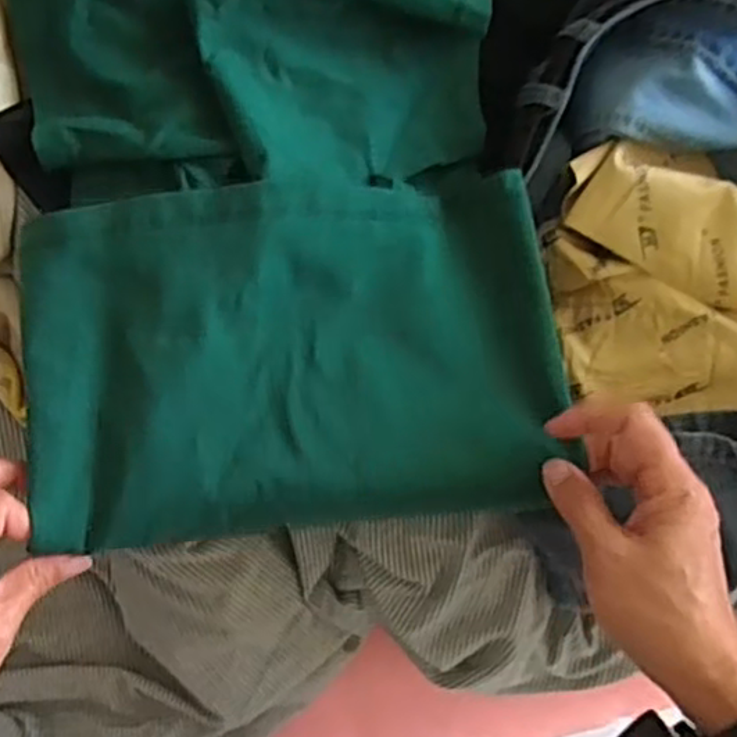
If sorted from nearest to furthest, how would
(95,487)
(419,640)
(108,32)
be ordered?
(95,487)
(108,32)
(419,640)

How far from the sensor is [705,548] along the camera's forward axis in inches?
15.00

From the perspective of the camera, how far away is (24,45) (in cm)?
45.7

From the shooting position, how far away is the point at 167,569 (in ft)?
1.589

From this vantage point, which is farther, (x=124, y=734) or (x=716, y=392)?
(x=124, y=734)

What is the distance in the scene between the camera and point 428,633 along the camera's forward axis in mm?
498

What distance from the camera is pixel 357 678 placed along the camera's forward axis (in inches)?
23.21

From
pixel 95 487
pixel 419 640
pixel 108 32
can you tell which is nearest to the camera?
pixel 95 487

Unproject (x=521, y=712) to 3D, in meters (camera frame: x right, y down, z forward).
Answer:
(0.107, 0.246, 0.629)

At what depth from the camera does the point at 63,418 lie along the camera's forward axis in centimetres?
40.6

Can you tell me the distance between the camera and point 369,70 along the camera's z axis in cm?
47.4

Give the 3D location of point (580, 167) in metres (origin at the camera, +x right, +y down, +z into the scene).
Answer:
(0.116, -0.111, 0.478)

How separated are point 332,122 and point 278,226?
73 millimetres

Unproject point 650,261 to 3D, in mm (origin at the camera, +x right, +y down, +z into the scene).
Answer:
(152, -58, 477)

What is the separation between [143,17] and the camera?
44.7 cm

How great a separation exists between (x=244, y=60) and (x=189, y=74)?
1.21 inches

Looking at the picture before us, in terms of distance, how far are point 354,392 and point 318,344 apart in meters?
0.030

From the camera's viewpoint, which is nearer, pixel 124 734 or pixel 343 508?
pixel 343 508

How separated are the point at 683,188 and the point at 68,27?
13.51 inches

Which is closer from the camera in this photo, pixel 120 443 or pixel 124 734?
pixel 120 443

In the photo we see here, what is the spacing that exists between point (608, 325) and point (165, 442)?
0.832 ft

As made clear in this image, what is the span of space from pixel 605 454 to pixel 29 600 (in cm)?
28.5

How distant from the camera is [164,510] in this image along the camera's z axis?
0.407 m
